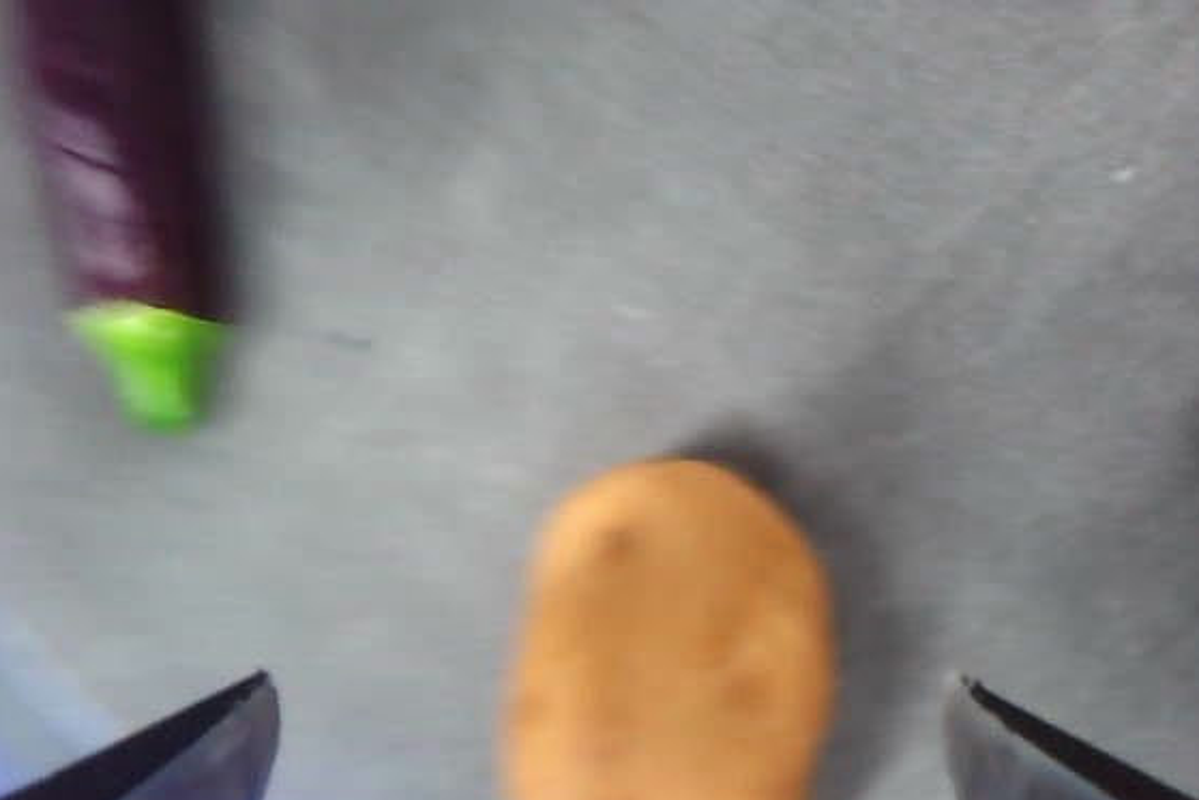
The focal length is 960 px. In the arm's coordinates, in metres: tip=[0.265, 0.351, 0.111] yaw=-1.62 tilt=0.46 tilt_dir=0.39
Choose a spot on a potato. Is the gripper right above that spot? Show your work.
Potato: at (670, 695)
Where the gripper would land: (687, 694)
Error right in the picture ≈ -0.003 m
Error up in the picture ≈ 0.000 m
Picture right, in the arm's axes = (cos(yaw), sin(yaw)) = (cos(-1.62), sin(-1.62)) = (-0.049, -0.999)
Picture up, in the arm's axes = (-sin(yaw), cos(yaw)) = (0.999, -0.049)
Move = error right * picture right + error up * picture up = -0.003 * (-0.049, -0.999) + 0.000 * (0.999, -0.049) = (0.000, 0.003) m
Goal = tip + move = (0.265, 0.351) + (0.000, 0.003) = (0.265, 0.354) m
Length of the move = sqrt(0.000^2 + 0.003^2) = 0.003 m
Lined up (within 0.02 m)? 0.003 < 0.02, so yes
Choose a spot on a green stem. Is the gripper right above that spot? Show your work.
Green stem: at (157, 361)
Where the gripper would land: (687, 694)
Error right in the picture ≈ -0.135 m
Error up in the picture ≈ 0.069 m
Picture right, in the arm's axes = (cos(yaw), sin(yaw)) = (cos(-1.62), sin(-1.62)) = (-0.049, -0.999)
Picture up, in the arm's axes = (-sin(yaw), cos(yaw)) = (0.999, -0.049)
Move = error right * picture right + error up * picture up = -0.135 * (-0.049, -0.999) + 0.069 * (0.999, -0.049) = (0.076, 0.131) m
Goal = tip + move = (0.265, 0.351) + (0.076, 0.131) = (0.341, 0.482) m
Length of the move = sqrt(0.076^2 + 0.131^2) = 0.151 m
Lined up (within 0.02 m)? 0.151 >= 0.02, so no
